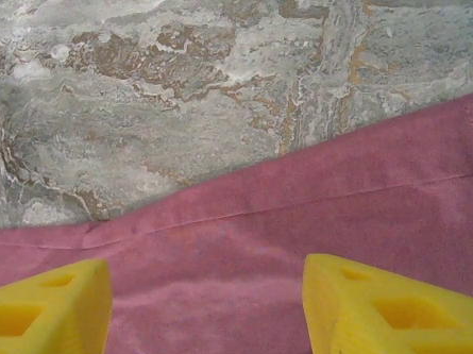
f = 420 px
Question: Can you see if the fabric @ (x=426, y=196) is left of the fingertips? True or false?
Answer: False.

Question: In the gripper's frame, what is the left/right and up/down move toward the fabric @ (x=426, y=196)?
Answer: Right 0.095 m; down 0.032 m.

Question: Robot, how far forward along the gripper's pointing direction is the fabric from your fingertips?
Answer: 0.075 m.

